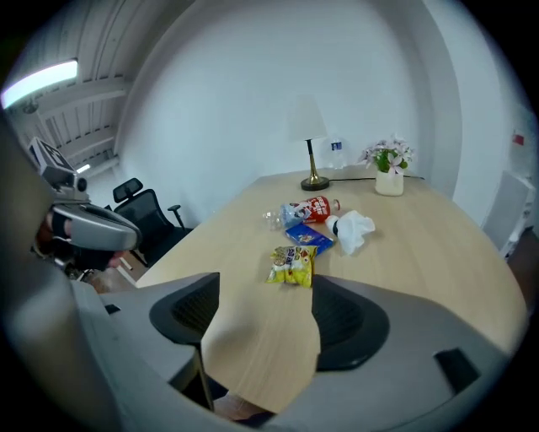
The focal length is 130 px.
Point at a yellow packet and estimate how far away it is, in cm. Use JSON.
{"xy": [291, 265], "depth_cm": 19.2}
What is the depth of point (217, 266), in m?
0.285
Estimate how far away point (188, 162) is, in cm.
121.0
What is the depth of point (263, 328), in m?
0.149
